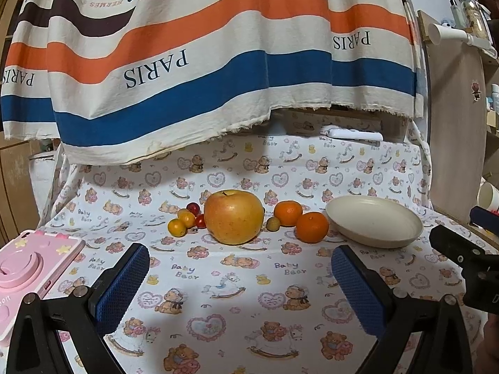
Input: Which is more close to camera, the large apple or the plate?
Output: the large apple
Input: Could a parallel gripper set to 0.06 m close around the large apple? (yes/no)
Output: no
